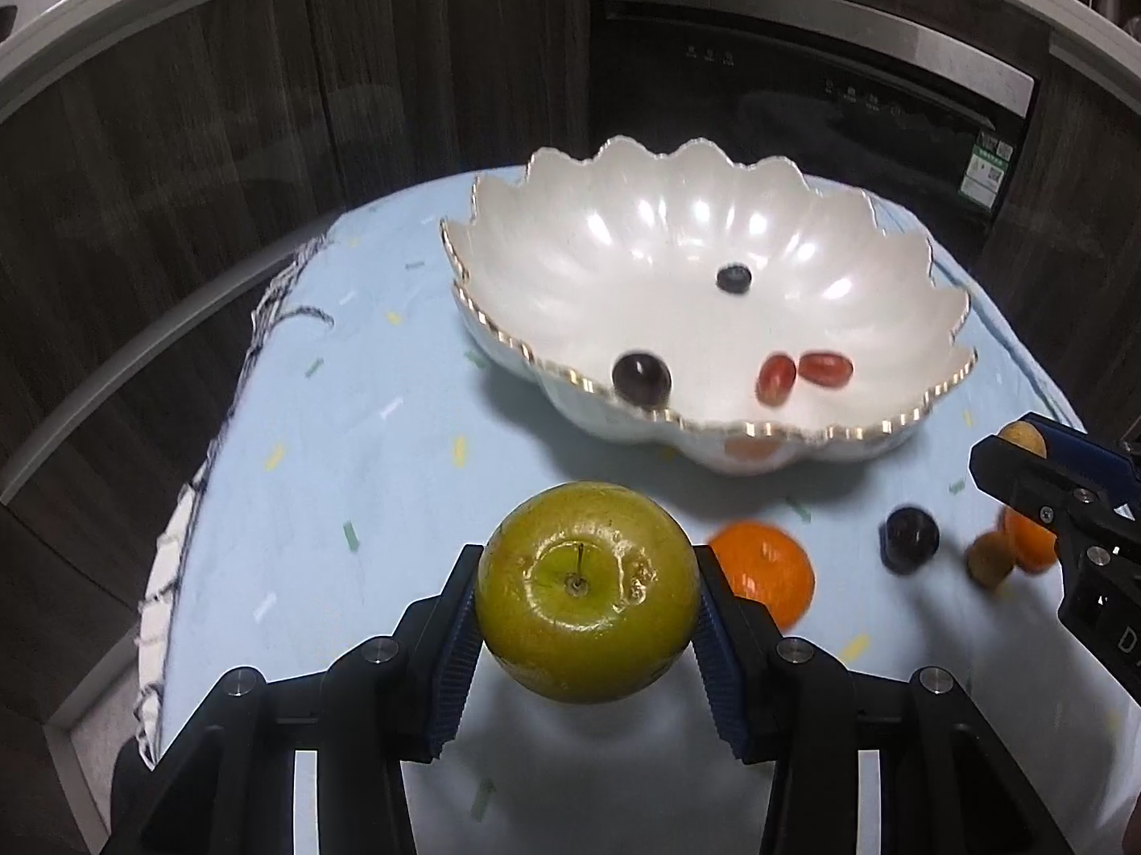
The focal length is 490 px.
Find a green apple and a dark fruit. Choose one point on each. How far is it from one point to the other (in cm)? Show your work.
Green apple: at (589, 575), depth ≈ 8.7 cm
Dark fruit: at (642, 379), depth ≈ 21.3 cm
Offset in the image plane ≈ 5.5 cm
Depth offset = 21.3 - 8.7 = 12.6 cm
Total distance = √(offset in the image plane² + depth offset²) = √(5.5² + 12.6²) = 13.7 cm
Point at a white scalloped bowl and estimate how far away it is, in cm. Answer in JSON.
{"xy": [584, 262], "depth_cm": 30.3}
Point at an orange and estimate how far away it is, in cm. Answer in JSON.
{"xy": [763, 564], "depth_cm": 15.0}
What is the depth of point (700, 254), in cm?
31.8
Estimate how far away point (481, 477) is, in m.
0.211
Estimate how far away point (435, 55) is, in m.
0.452
